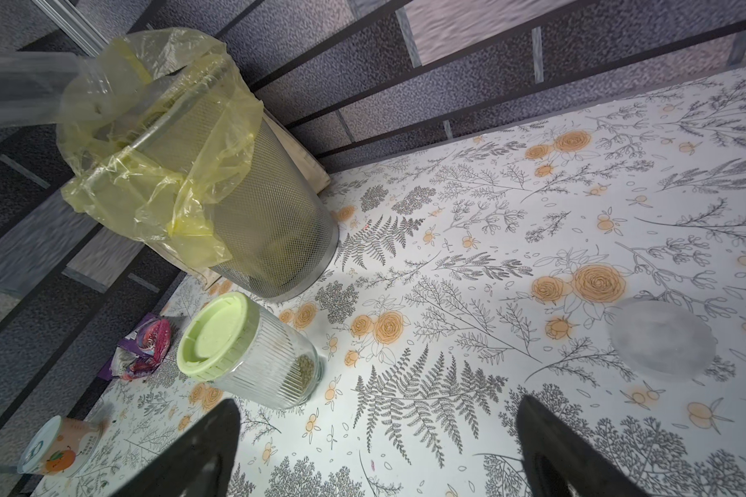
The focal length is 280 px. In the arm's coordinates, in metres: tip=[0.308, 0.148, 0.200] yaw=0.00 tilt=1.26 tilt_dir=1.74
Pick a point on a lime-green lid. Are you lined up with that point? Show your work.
Lime-green lid: at (217, 331)
Where the gripper would land if lowered vertically: (488, 484)
Error right in the image ~ -0.202 m
Error up in the image ~ 0.106 m
Image right, in the arm's axes = (cos(yaw), sin(yaw)) = (cos(0.00), sin(0.00)) = (1.000, 0.000)
Image up, in the arm's axes = (-sin(yaw), cos(yaw)) = (0.000, 1.000)
Move = error right * image right + error up * image up = -0.202 * (1.000, 0.000) + 0.106 * (0.000, 1.000) = (-0.202, 0.106) m
Goal = tip + move = (0.308, 0.148) + (-0.202, 0.106) = (0.106, 0.254) m
Length of the move = sqrt((-0.202)**2 + 0.106**2) = 0.228 m
Lined up (within 0.02 m)? 0.228 >= 0.02, so no
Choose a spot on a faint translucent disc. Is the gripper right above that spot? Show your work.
Faint translucent disc: at (659, 339)
Where the gripper would land if lowered vertically: (488, 484)
Error right in the image ~ 0.153 m
Error up in the image ~ 0.080 m
Image right, in the arm's axes = (cos(yaw), sin(yaw)) = (cos(0.00), sin(0.00)) = (1.000, 0.000)
Image up, in the arm's axes = (-sin(yaw), cos(yaw)) = (0.000, 1.000)
Move = error right * image right + error up * image up = 0.153 * (1.000, 0.000) + 0.080 * (0.000, 1.000) = (0.153, 0.080) m
Goal = tip + move = (0.308, 0.148) + (0.153, 0.080) = (0.461, 0.228) m
Length of the move = sqrt(0.153**2 + 0.080**2) = 0.173 m
Lined up (within 0.02 m)? 0.173 >= 0.02, so no
